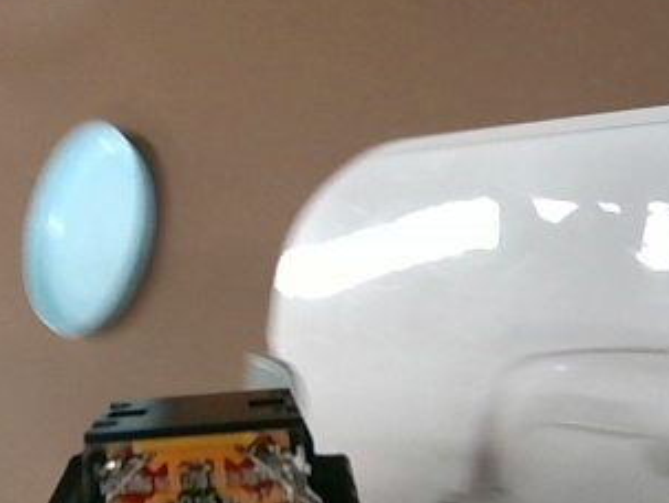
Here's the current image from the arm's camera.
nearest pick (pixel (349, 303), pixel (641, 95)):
pixel (349, 303)
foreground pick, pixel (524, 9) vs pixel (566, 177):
pixel (566, 177)
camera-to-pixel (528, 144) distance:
0.285 metres
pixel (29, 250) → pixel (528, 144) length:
0.620 metres
